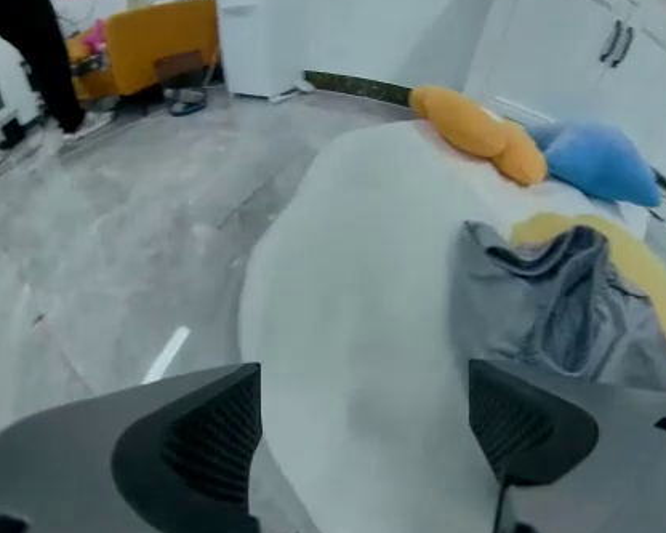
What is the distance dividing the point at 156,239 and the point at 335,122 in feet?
2.42

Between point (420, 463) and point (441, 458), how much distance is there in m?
0.01

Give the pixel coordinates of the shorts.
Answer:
(573,301)

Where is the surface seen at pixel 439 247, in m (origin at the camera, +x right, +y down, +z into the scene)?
(0.094, -0.016, 0.199)

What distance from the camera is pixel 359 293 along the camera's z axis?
17.9 centimetres

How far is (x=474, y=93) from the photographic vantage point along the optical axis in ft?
1.60

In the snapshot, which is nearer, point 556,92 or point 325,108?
point 556,92

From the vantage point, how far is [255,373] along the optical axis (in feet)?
0.27

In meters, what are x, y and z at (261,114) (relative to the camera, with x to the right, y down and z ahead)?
(-0.321, -0.633, 0.909)

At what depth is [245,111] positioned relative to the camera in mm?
935

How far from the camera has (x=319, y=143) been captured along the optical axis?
0.76 metres

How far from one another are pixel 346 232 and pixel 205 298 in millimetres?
350

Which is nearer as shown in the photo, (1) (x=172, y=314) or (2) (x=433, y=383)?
(2) (x=433, y=383)

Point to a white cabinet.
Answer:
(621,10)

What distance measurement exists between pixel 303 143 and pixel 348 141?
1.720 feet

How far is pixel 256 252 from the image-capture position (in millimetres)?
212

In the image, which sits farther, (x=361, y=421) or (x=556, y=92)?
(x=556, y=92)

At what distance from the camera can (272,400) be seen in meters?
0.15

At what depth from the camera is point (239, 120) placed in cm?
87.9
